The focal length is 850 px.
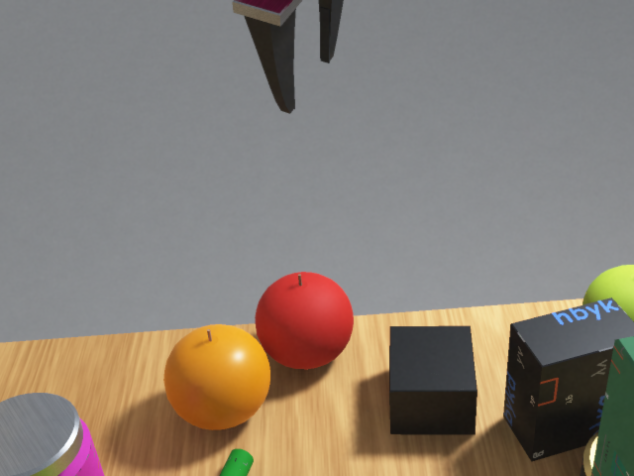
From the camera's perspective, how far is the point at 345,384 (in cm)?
69.3

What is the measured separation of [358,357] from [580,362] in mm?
208

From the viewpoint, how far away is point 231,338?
2.097 feet

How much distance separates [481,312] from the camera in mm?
751

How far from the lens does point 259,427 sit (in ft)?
2.172

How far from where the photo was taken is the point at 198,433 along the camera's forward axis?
662 millimetres

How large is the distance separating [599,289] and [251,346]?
0.280m

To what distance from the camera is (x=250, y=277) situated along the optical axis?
7.722 feet

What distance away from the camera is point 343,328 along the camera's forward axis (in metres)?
0.679

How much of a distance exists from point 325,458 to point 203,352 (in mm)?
120

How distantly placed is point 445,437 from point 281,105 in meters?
0.346

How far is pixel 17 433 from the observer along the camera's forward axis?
514 millimetres

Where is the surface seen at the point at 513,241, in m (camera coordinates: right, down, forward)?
(0.560, 0.010, 2.397)

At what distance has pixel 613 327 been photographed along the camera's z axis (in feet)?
1.912

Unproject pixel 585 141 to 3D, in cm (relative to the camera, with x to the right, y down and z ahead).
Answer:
(90.5, -32.5, 282.3)

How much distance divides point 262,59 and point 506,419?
39.4 centimetres

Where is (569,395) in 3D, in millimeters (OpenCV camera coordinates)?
(175, 109, 583)

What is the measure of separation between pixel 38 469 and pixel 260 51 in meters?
0.286
